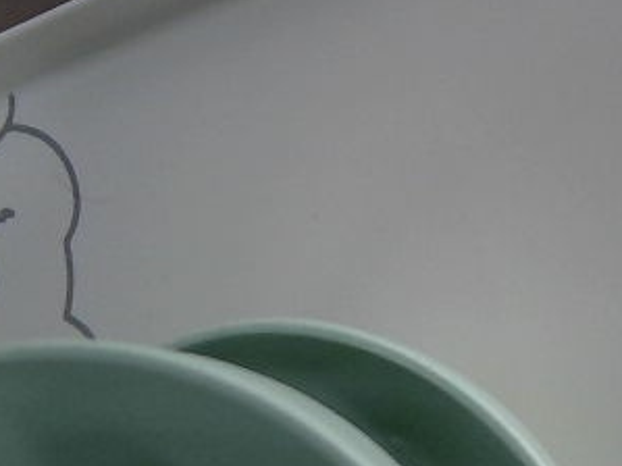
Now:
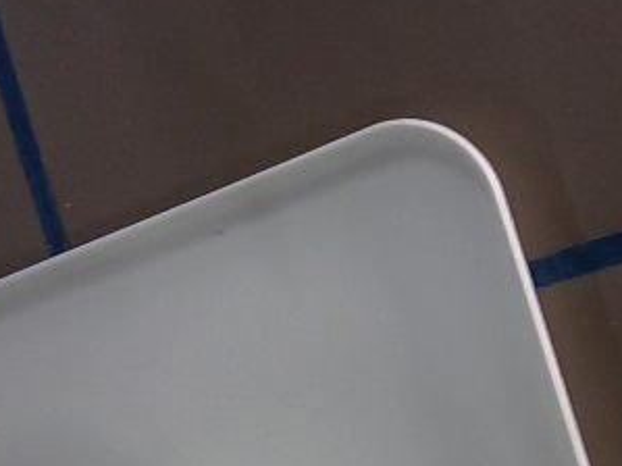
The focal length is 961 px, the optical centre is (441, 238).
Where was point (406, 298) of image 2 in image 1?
out of view
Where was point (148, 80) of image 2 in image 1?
out of view
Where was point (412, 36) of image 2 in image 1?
out of view
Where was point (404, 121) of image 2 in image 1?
out of view
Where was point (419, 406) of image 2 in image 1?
out of view
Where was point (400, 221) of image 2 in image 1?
out of view
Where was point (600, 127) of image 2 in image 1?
out of view
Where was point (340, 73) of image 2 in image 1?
out of view
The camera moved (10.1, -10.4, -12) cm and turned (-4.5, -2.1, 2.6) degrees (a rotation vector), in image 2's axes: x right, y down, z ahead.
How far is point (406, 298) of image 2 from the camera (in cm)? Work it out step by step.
In image 1: out of view, so can't triangulate
Estimated depth ≈ 32.0 cm
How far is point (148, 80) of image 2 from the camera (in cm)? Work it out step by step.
In image 1: out of view, so can't triangulate
Estimated depth ≈ 35.2 cm
